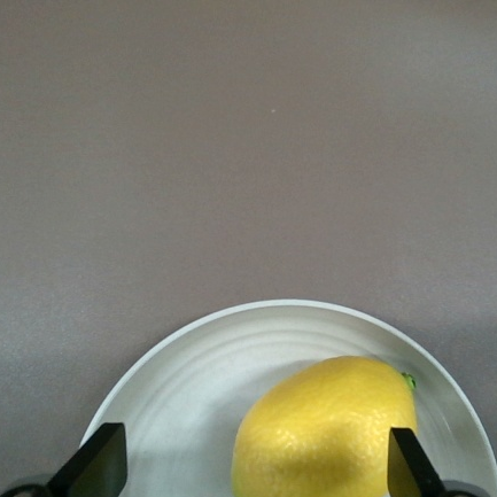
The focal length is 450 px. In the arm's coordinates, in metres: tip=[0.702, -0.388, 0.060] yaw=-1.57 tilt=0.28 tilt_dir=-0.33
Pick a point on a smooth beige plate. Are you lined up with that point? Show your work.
Smooth beige plate: pixel (184, 398)
Where the gripper would land: (257, 447)
Error right in the image ≈ -0.034 m
Error up in the image ≈ 0.014 m
Image right, in the arm's axes = (cos(yaw), sin(yaw)) = (cos(-1.57), sin(-1.57)) = (0.001, -1.000)
Image up, in the arm's axes = (-sin(yaw), cos(yaw)) = (1.000, 0.001)
Move = error right × image right + error up × image up = -0.034 × (0.001, -1.000) + 0.014 × (1.000, 0.001) = (0.014, 0.034) m
Target = tip + move = (0.702, -0.388) + (0.014, 0.034) = (0.716, -0.354) m
Length of the move = √(0.014² + 0.034²) = 0.037 m
Lined up (within 0.02 m)? 0.037 ≥ 0.02, so no
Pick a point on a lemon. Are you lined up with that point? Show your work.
Lemon: pixel (309, 461)
Where the gripper would land: (257, 447)
Error right in the image ≈ 0.018 m
Error up in the image ≈ -0.005 m
Image right, in the arm's axes = (cos(yaw), sin(yaw)) = (cos(-1.57), sin(-1.57)) = (0.001, -1.000)
Image up, in the arm's axes = (-sin(yaw), cos(yaw)) = (1.000, 0.001)
Move = error right × image right + error up × image up = 0.018 × (0.001, -1.000) + (-0.005) × (1.000, 0.001) = (-0.005, -0.018) m
Target = tip + move = (0.702, -0.388) + (-0.005, -0.018) = (0.697, -0.406) m
Length of the move = √((-0.005)² + (-0.018)²) = 0.019 m
Lined up (within 0.02 m)? 0.019 < 0.02, so yes
